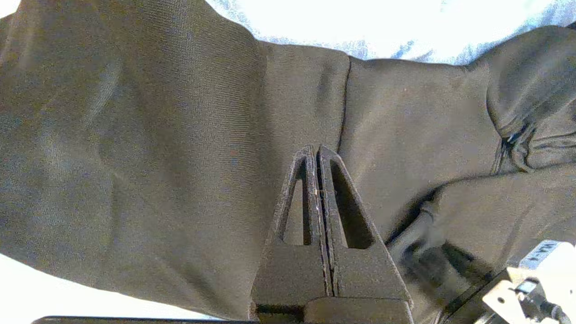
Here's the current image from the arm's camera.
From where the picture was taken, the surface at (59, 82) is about 6 inches away.
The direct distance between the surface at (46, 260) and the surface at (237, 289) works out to 5 inches.
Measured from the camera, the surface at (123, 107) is 6 inches away.
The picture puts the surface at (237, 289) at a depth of 9 inches.
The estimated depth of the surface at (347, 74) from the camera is 9 inches.
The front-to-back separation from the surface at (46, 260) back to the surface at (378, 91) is 2 inches.
